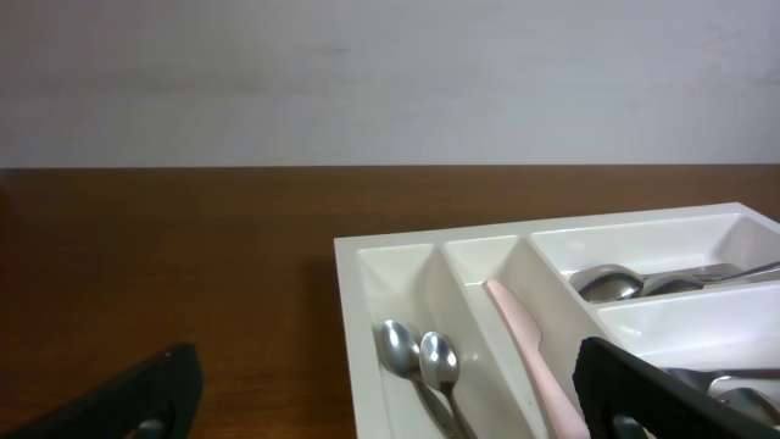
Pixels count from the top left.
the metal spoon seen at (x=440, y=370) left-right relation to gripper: right
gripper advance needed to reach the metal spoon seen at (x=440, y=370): 0.13 m
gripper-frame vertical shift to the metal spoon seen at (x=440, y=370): down 0.14 m
